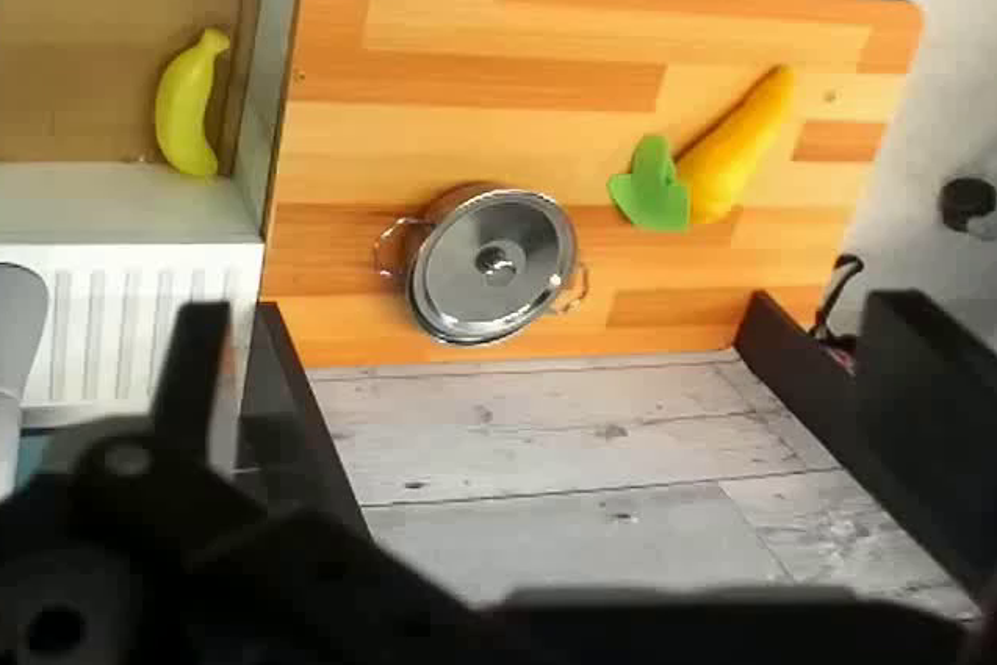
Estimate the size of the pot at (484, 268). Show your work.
Actual span ≈ 10.5 cm
Opposite edges: (405, 297), (570, 224)
Span in the image = √((570 - 405)² + (297 - 224)²) = 180 px
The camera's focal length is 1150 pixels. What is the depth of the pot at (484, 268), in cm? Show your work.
Depth = focal length · actual span / span in the image = 1150 · 10.5 / 180 = 67.1 cm
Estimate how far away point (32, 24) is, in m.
0.632
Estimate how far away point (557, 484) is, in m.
0.674
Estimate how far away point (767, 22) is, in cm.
69.3
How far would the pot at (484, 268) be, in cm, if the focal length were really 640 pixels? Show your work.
Depth = focal length · actual span / span in the image = 640 · 10.5 / 180 = 37.3 cm
